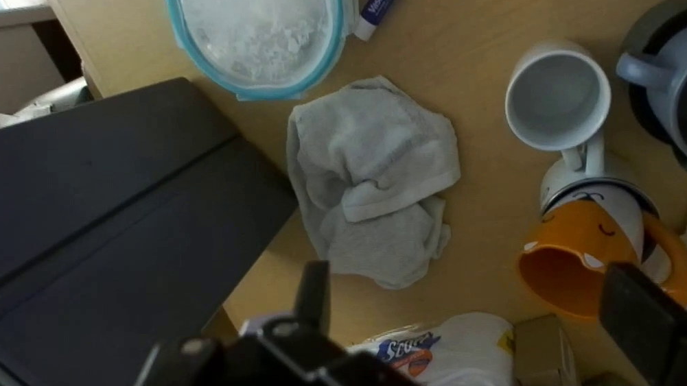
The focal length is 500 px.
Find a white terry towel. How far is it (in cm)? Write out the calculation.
Location: (373, 162)
Opposite edges: (351, 84), (410, 283)
Size in the image = √((410 - 351)² + (283 - 84)²) = 208 px
Physical size ≈ 21.9 cm
Depth = focal length · physical size / size in the image = 500 · 21.9 / 208 = 52.6 cm
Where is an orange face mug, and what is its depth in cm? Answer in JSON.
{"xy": [587, 237], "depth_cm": 36.4}
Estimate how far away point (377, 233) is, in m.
0.50
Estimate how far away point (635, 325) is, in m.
0.14
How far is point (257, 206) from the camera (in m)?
0.50
